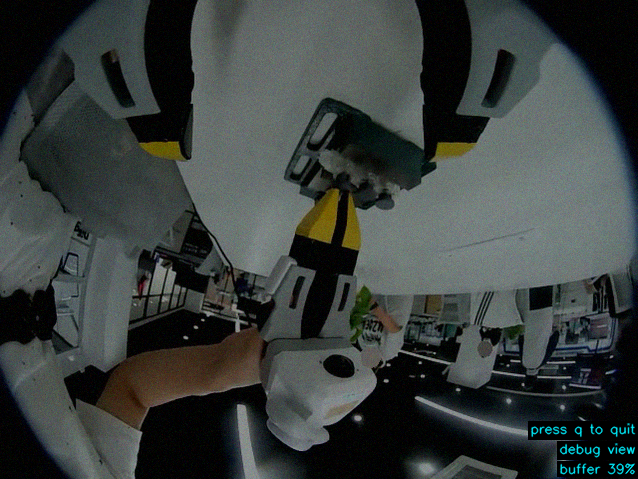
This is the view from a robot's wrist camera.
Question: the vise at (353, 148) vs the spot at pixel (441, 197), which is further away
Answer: the spot at pixel (441, 197)

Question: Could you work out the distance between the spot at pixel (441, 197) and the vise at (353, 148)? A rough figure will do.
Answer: 7 inches

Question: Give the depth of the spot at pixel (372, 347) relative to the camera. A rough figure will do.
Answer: 60 inches

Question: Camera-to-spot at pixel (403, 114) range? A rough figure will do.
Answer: 6 inches

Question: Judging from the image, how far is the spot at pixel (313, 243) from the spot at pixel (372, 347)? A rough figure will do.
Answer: 66 inches

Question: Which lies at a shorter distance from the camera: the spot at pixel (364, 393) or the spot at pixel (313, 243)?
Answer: the spot at pixel (364, 393)

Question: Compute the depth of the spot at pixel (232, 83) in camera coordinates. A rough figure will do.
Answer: 6 inches

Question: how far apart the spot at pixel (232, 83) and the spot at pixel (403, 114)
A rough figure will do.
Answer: 6 inches

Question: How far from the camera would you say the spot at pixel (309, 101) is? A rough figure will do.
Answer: 6 inches

